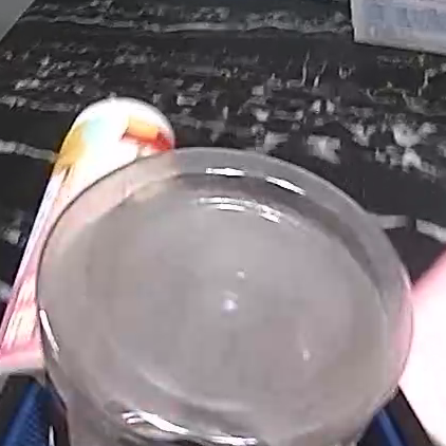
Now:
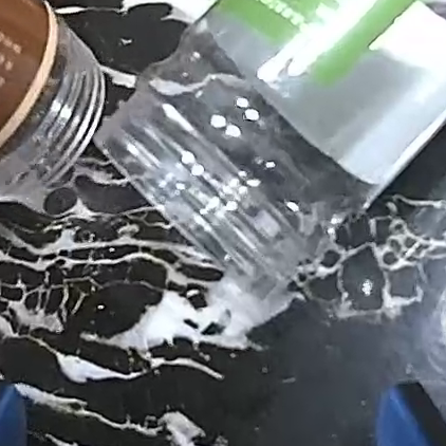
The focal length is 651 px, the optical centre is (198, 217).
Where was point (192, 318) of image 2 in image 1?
out of view
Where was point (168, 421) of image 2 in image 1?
out of view
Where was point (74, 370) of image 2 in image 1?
out of view
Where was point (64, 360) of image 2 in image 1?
out of view
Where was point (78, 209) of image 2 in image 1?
out of view
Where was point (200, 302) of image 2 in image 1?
out of view
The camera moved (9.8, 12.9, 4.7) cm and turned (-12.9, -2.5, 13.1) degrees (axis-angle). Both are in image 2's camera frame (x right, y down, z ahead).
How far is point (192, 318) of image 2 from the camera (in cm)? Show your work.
Match in image 1: out of view, so can't triangulate
Estimated depth ~ 17.8 cm
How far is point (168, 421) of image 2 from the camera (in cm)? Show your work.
Match in image 1: out of view, so can't triangulate
Estimated depth ~ 17.0 cm
